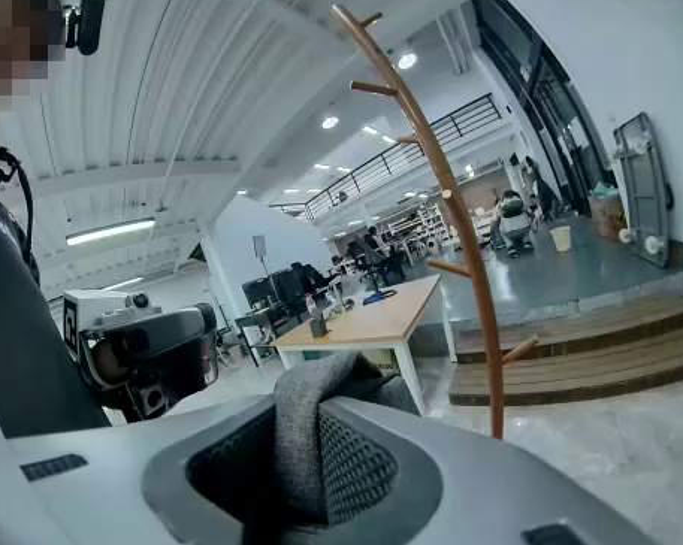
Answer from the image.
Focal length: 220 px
Query: Camera-to-pixel <236, 141> range?
Result: 221 centimetres.
Query: Camera-to-pixel <220, 273> range?
Result: 372 centimetres.
Query: Camera-to-pixel <247, 374> range?
Result: 318 centimetres.
Query: Camera-to-pixel <103, 224> range?
Result: 201 centimetres.
